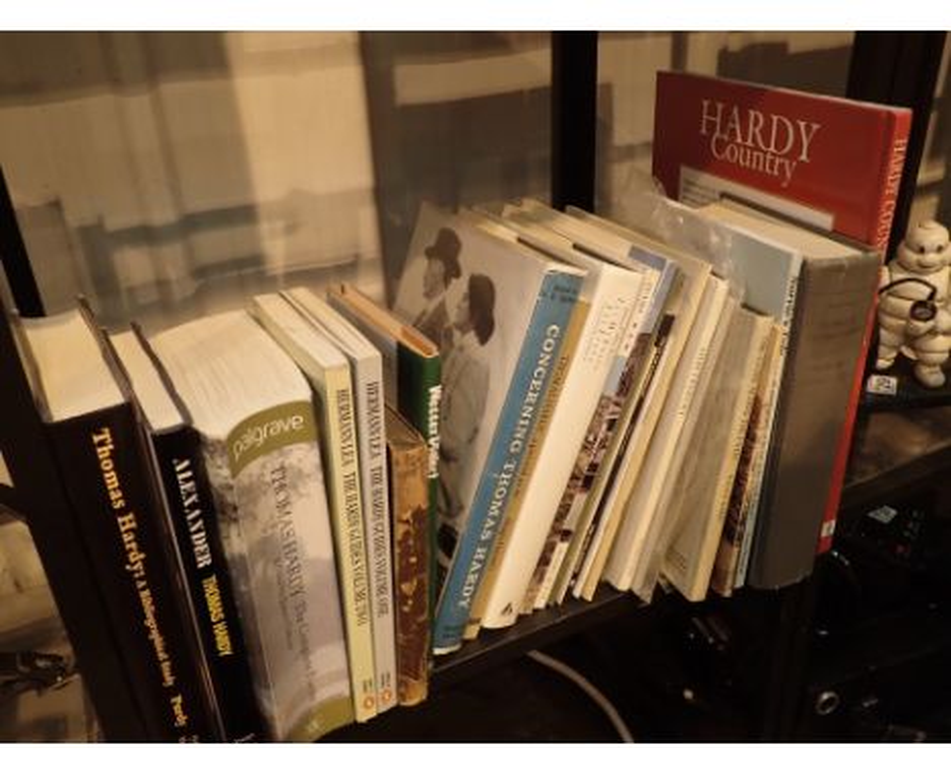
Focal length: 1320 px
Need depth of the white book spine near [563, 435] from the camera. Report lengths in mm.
around 732 millimeters
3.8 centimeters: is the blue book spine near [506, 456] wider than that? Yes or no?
no
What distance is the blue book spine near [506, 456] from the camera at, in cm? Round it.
around 73 centimeters
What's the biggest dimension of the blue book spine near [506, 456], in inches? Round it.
around 8 inches
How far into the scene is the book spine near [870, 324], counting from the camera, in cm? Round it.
around 76 centimeters
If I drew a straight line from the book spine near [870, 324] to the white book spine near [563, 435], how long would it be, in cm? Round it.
around 19 centimeters
